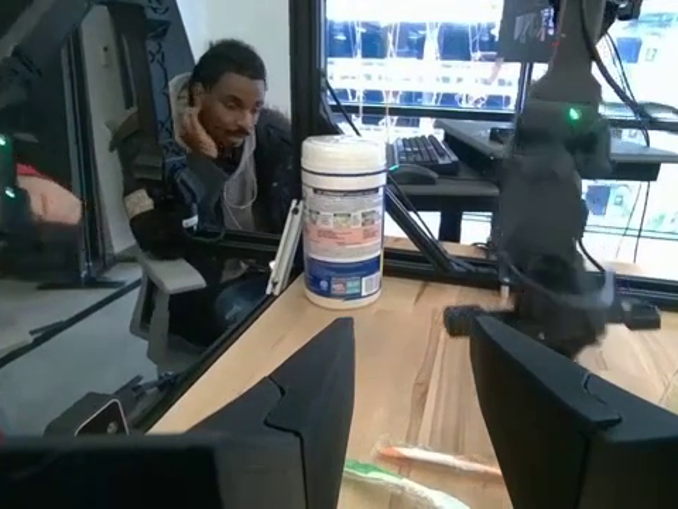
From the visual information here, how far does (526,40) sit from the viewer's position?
118.2cm

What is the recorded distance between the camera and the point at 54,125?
242.7cm

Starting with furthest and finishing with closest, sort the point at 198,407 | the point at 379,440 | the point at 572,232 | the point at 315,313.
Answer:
1. the point at 315,313
2. the point at 198,407
3. the point at 379,440
4. the point at 572,232

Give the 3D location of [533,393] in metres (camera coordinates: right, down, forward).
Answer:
(0.031, 0.022, 0.071)

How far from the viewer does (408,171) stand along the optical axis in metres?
0.996

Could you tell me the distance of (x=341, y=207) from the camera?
551mm

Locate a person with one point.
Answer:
(219, 135)

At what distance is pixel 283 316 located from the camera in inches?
23.12

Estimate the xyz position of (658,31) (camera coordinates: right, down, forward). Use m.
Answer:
(2.170, -1.513, 2.909)

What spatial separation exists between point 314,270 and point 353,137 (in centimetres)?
17.7

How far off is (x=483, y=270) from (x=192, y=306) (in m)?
0.798

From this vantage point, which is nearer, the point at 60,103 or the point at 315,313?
the point at 315,313

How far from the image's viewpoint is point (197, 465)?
1.42 inches

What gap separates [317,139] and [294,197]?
0.481 feet

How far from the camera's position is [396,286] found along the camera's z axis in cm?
67.0

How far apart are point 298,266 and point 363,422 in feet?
1.083

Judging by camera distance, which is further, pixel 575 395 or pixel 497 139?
pixel 497 139

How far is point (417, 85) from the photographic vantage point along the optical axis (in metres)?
3.323
